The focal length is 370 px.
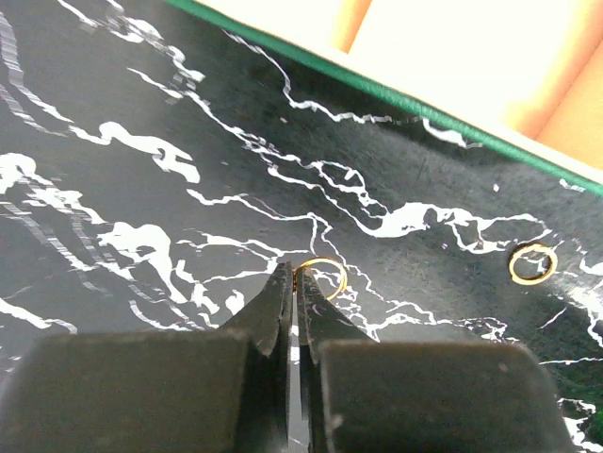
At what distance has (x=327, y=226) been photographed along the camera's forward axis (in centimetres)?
18.5

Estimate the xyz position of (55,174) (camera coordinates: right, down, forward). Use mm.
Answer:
(-133, -30, 195)

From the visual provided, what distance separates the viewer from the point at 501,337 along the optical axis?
195mm

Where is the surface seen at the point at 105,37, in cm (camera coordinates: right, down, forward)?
(-9.1, -8.8, 16.7)

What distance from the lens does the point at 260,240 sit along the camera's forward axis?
19.3cm

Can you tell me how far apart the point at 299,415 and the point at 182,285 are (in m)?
0.164

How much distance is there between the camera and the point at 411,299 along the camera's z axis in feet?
0.635

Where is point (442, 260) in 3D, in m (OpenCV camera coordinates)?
(0.070, 0.016, 0.184)

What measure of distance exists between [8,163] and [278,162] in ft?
0.489

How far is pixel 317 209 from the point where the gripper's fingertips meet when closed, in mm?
45

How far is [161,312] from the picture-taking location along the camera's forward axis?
219 millimetres

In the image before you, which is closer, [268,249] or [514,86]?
[514,86]

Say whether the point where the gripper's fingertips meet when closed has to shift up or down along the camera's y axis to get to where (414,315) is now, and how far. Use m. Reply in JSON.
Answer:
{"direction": "down", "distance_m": 0.027}

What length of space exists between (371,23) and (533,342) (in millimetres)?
177

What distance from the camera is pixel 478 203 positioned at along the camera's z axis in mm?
171

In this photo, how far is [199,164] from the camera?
18.3 centimetres

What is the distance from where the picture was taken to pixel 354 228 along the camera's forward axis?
0.184 metres

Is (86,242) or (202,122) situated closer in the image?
(202,122)

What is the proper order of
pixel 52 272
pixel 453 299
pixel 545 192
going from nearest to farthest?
pixel 545 192, pixel 453 299, pixel 52 272

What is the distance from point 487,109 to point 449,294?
0.092m

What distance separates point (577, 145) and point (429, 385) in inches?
5.25

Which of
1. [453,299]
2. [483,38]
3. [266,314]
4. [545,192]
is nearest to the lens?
[266,314]

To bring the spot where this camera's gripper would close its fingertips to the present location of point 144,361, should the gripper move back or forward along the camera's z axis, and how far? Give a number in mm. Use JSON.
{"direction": "back", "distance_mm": 117}

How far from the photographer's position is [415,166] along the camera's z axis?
6.66 inches

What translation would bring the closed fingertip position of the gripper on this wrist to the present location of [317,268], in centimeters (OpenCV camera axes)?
(0.9, 0.1, 4.5)

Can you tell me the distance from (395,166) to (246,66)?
0.081 metres

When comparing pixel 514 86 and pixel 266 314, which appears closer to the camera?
pixel 266 314
